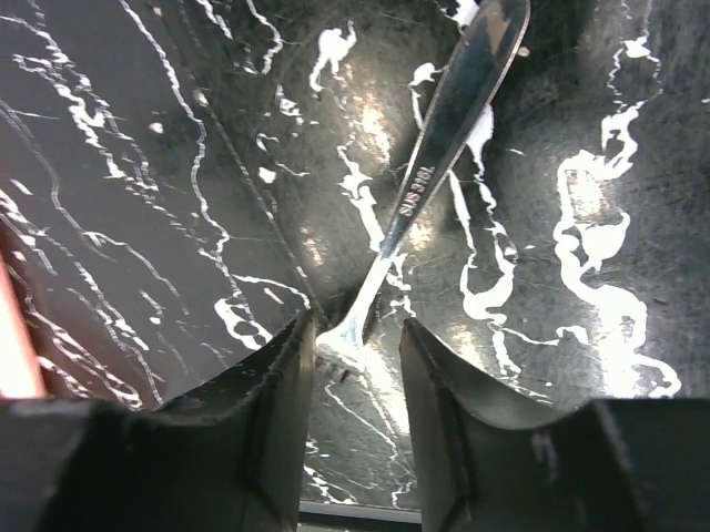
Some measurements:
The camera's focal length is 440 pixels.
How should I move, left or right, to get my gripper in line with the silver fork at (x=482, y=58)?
right
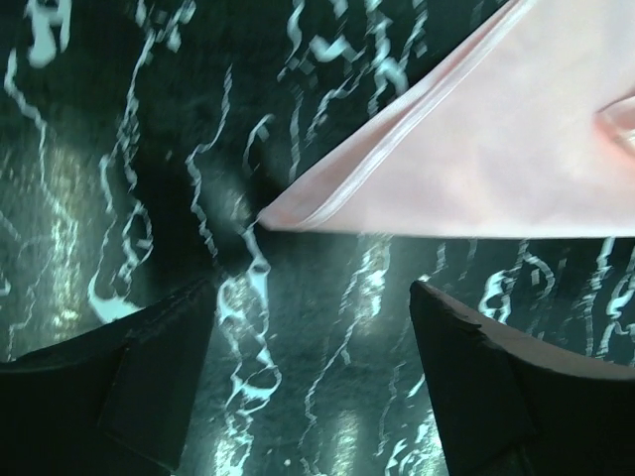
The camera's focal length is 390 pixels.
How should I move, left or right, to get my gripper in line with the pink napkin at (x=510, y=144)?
right
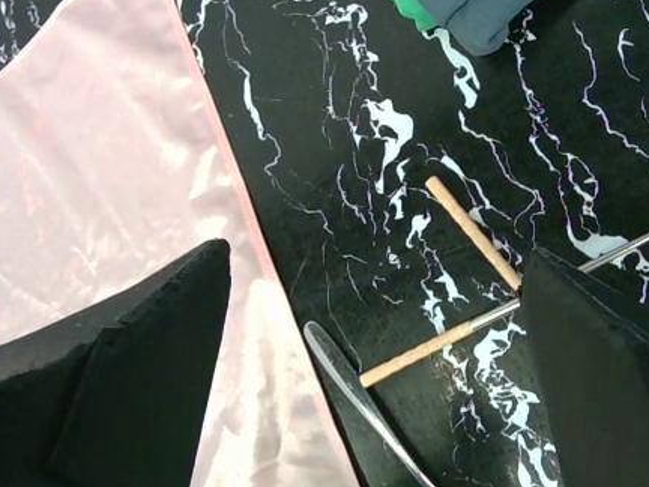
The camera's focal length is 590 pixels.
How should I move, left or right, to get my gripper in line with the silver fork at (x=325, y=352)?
left
